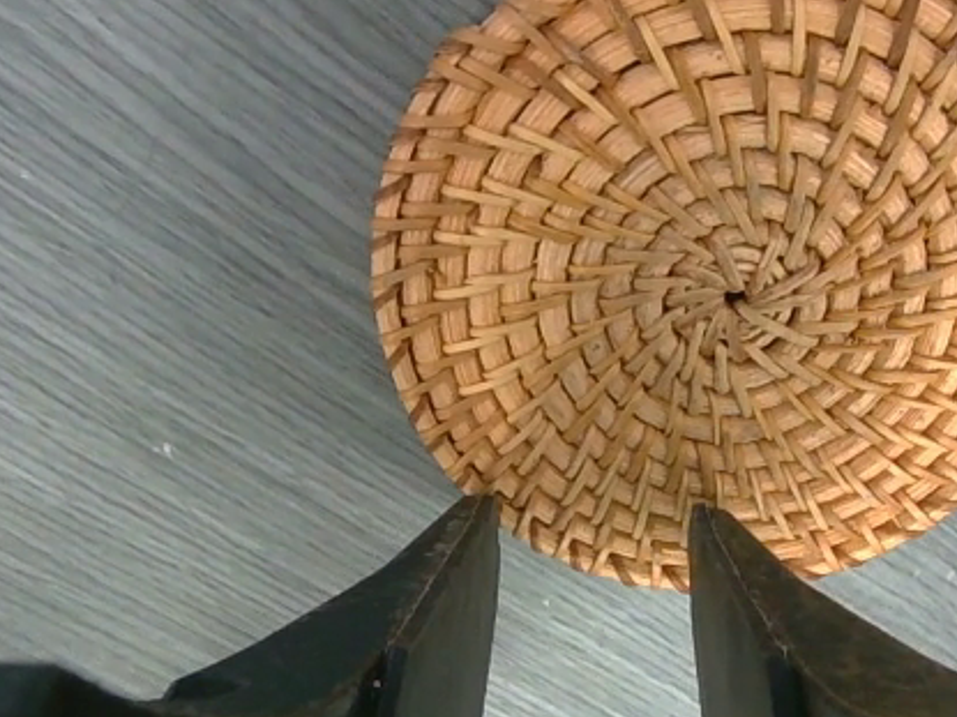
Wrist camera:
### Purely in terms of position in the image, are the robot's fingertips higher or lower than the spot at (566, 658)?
higher

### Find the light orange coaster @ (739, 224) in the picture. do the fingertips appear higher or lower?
lower

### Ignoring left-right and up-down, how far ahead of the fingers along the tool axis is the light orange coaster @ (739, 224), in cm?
2.1

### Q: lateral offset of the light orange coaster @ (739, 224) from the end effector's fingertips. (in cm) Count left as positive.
-2.1

